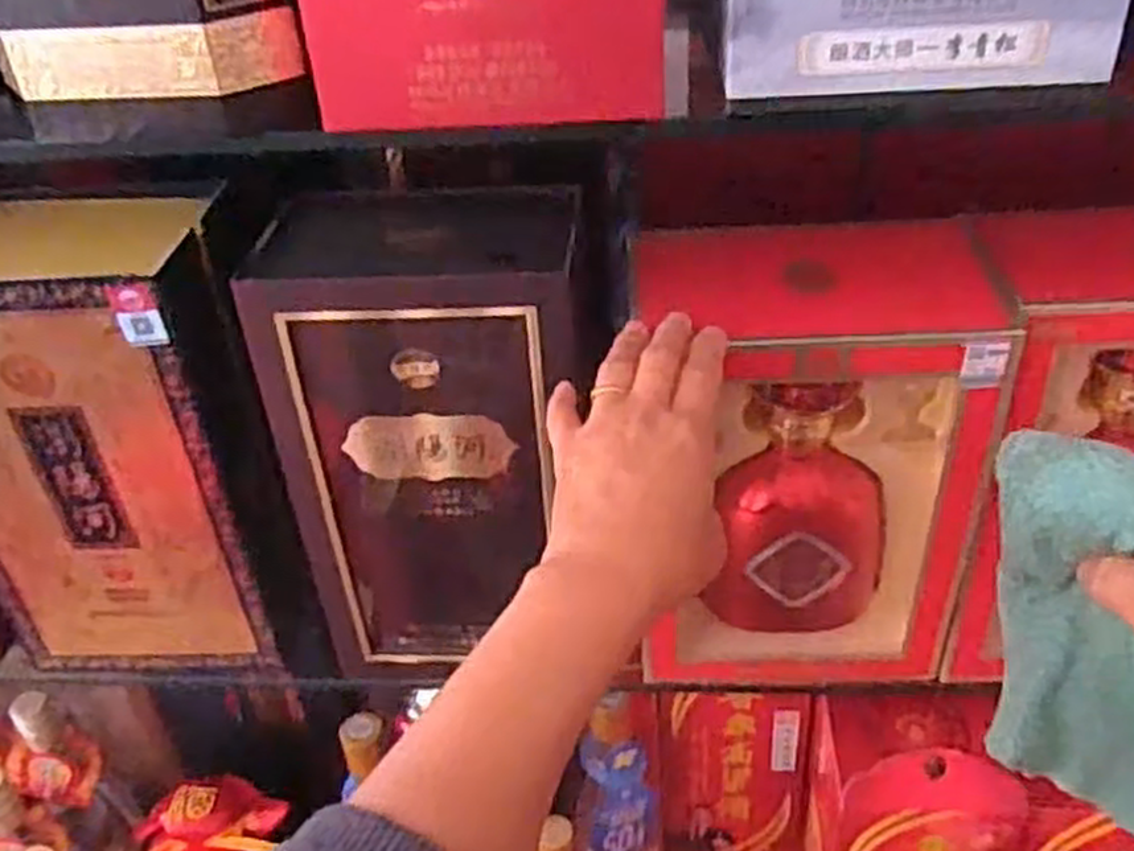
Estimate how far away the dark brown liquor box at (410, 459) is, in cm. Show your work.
Opposite edges: (407, 192), (407, 665)
Physical size ≈ 27.8 cm
Apparent size = 665 - 192 = 473 px
Focal length ≈ 1010 px
Distance from the camera = focal length · physical size / apparent size = 1010 · 27.8 / 473 = 59.4 cm
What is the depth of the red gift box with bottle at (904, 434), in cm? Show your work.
Opposite edges: (829, 225), (829, 684)
Physical size ≈ 26.1 cm
Apparent size = 684 - 225 = 459 px
Distance from the camera = focal length · physical size / apparent size = 1010 · 26.1 / 459 = 57.4 cm
